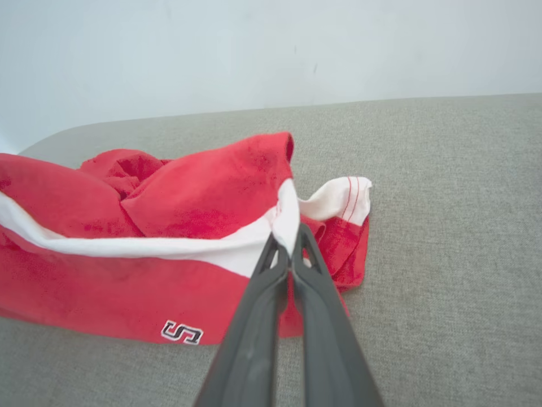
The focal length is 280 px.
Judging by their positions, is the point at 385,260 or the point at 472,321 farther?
the point at 385,260

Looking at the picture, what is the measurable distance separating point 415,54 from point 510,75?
158mm

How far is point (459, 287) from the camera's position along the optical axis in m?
0.139

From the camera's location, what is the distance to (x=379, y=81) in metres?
0.498

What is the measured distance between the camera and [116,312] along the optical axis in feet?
0.527

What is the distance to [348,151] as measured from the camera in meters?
0.259

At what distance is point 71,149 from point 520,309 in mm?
554

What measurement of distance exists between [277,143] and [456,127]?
0.712 ft

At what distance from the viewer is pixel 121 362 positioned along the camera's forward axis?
16.7cm

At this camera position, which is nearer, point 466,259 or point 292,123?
point 466,259

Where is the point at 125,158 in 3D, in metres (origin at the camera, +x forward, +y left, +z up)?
(0.254, 0.126, 0.039)

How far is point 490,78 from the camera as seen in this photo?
16.93 inches

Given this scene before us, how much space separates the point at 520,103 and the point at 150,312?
39.7cm

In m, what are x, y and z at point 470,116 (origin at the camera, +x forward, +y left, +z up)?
(0.267, -0.205, 0.090)

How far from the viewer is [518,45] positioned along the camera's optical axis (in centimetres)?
39.2

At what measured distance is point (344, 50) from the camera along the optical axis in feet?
1.603

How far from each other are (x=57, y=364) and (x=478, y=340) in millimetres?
253

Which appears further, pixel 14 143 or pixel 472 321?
pixel 14 143

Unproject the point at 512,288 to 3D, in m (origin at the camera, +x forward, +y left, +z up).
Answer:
(0.131, -0.131, -0.046)

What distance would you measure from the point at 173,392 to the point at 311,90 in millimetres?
538

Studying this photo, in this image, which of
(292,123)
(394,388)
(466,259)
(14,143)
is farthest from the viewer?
(14,143)

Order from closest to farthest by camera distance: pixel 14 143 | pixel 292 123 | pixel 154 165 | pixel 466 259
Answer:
pixel 466 259 < pixel 154 165 < pixel 292 123 < pixel 14 143

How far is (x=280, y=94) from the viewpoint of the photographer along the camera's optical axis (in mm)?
581
